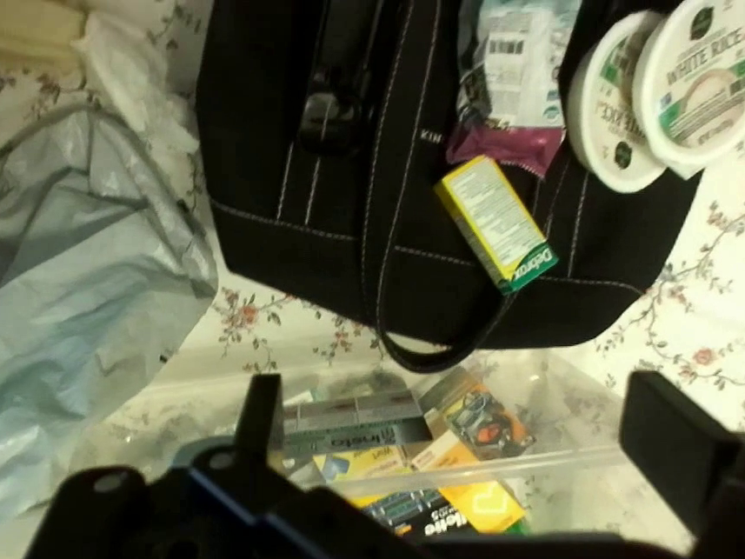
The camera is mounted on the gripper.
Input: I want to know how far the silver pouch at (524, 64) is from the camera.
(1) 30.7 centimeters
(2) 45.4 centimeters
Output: (2)
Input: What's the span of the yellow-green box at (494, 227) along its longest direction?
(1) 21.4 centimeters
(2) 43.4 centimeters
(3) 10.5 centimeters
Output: (3)
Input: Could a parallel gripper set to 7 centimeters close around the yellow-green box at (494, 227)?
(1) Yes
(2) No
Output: (1)
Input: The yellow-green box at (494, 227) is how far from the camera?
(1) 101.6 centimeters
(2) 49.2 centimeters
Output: (2)
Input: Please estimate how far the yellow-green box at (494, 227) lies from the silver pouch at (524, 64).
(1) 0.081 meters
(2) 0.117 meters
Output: (2)
